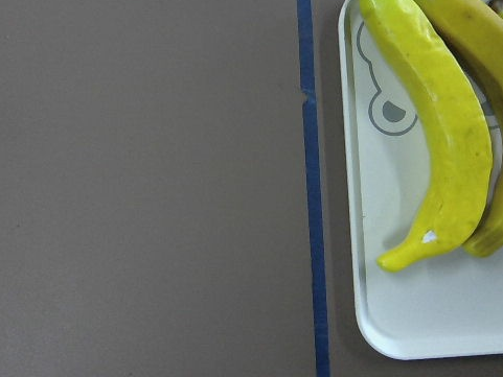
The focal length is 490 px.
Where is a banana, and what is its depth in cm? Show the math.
Position in the image: (450, 212)
Edge pixels: (420, 10), (438, 254)
Size in pixels = √((438 - 420)² + (254 - 10)²) = 245 px
Real size ≈ 16.1 cm
Distance from the camera = focal length · real size / size in pixels = 490 · 16.1 / 245 = 32.2 cm
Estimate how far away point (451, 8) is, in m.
0.313
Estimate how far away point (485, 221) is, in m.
0.329
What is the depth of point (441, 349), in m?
0.342
